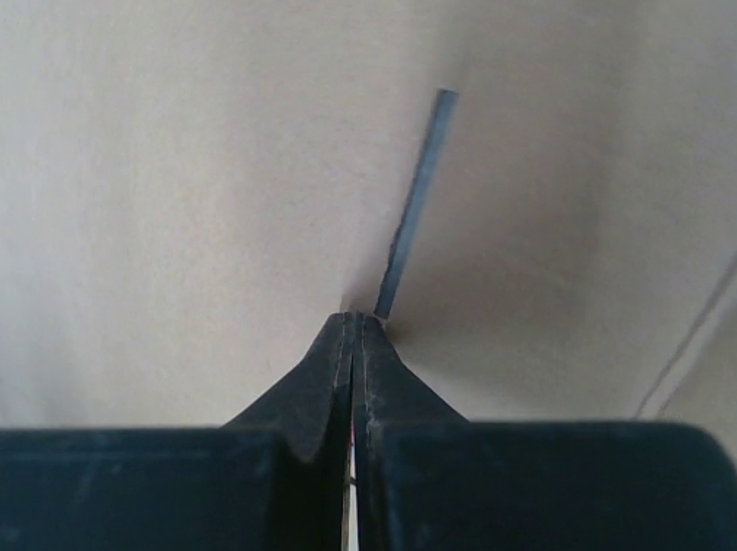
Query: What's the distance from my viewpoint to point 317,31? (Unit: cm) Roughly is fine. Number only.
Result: 12
